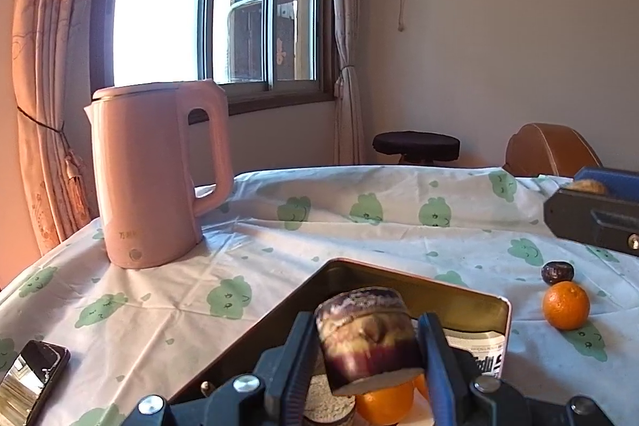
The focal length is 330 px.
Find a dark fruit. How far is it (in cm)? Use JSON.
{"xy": [553, 273], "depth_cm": 30.2}
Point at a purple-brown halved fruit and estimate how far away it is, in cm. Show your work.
Location: (366, 328)
Edges: (322, 350), (414, 328)
Apparent span = √((414 − 322)² + (350 − 328)²) = 95 px
True span ≈ 3.0 cm
Distance from the camera = focal length × true span ÷ apparent span = 330 × 3.0 ÷ 95 = 10.4 cm
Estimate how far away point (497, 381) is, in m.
0.077
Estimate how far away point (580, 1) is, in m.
1.601
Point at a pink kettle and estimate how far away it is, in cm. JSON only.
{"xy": [149, 202], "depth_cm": 31.4}
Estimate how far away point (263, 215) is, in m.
0.425
